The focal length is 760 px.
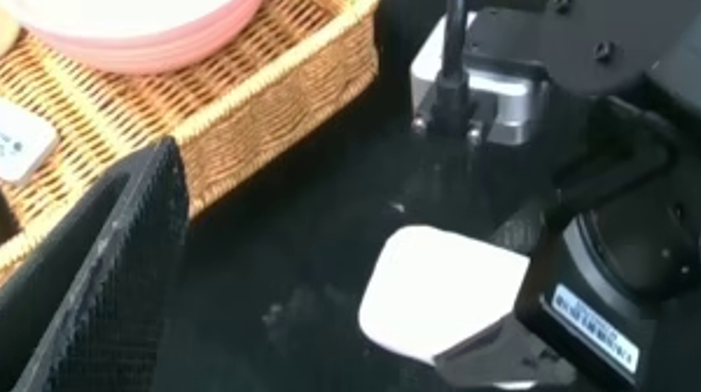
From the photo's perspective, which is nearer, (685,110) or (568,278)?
(685,110)

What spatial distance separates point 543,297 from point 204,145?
0.588ft

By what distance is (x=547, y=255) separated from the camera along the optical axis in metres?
0.26

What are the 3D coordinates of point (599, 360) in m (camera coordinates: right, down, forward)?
(0.085, 0.056, 0.252)

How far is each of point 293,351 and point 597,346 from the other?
0.501 ft

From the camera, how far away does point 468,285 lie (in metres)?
0.33

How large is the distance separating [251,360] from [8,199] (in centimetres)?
15.1

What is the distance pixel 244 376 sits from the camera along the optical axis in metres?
0.35

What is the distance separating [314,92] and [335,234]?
74 mm

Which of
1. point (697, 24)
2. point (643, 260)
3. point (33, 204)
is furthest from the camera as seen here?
point (33, 204)

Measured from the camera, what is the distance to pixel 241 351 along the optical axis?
1.168 ft

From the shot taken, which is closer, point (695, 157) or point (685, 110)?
point (685, 110)

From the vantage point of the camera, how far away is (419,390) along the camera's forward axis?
0.34 metres

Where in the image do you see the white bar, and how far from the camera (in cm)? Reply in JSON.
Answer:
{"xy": [438, 295], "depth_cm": 33.1}

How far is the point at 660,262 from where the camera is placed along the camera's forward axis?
0.813ft

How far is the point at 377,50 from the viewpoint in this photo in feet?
1.43

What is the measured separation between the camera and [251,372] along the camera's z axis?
1.152 feet

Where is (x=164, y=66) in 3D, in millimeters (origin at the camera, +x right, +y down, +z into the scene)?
(-91, -64, 378)
